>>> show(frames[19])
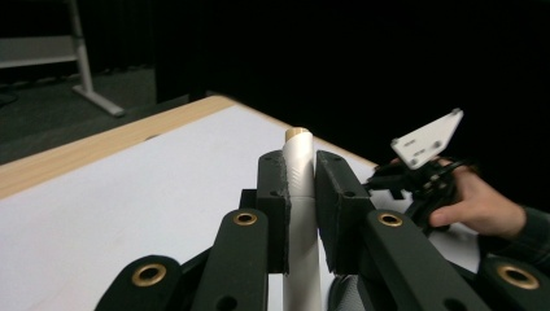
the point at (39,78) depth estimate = 2147 mm.
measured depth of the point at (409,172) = 345 mm.
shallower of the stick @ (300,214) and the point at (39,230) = The stick @ (300,214).
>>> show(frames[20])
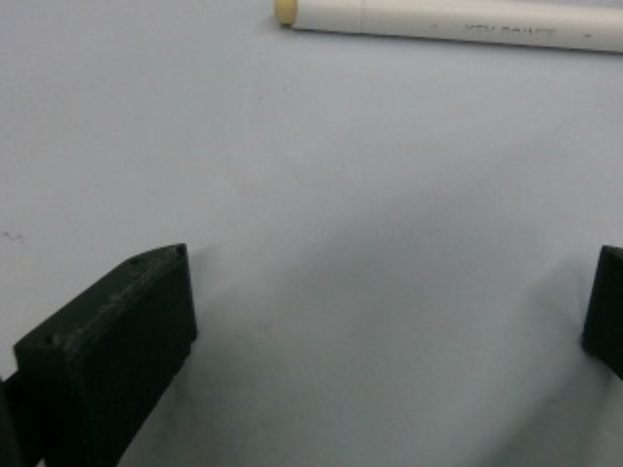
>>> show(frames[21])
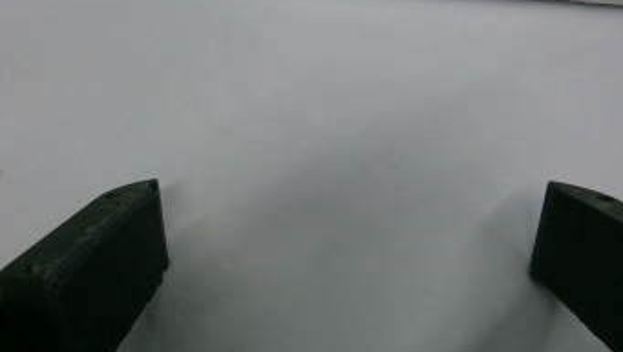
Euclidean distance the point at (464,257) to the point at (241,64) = 87 mm.
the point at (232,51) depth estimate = 129 mm.
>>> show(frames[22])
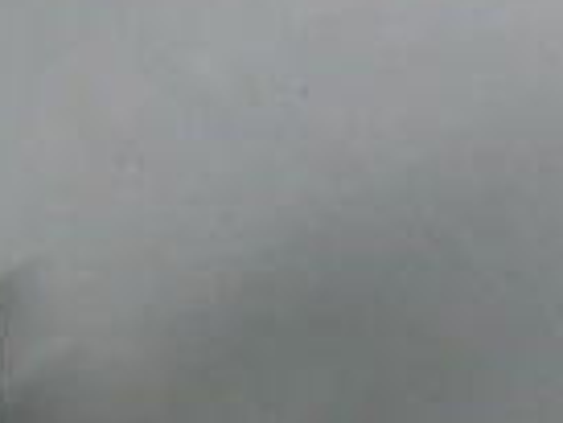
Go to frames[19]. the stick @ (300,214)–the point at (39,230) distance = 331 mm.
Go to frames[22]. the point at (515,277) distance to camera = 107 mm.
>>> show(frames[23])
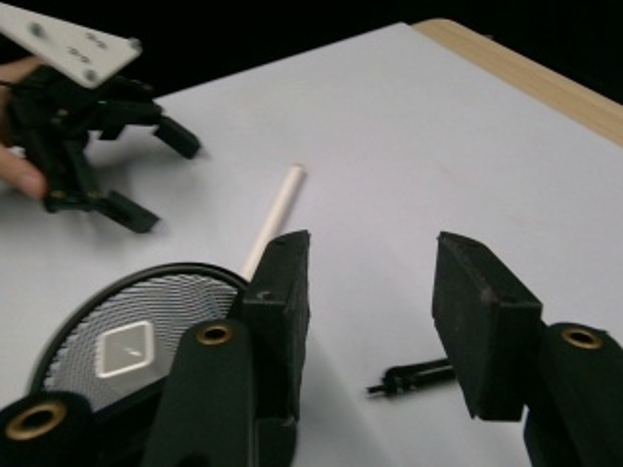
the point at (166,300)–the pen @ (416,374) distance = 139 mm.
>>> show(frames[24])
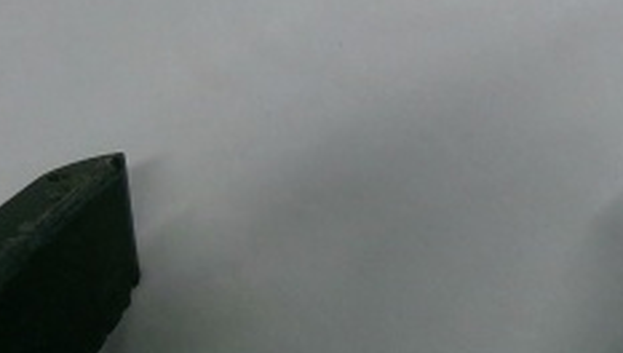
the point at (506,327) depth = 95 mm.
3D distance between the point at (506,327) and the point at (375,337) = 22 mm.
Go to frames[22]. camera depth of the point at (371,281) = 108 mm.
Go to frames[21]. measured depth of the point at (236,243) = 102 mm.
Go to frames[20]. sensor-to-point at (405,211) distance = 112 mm.
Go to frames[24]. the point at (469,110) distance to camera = 111 mm.
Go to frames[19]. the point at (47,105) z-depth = 1827 mm.
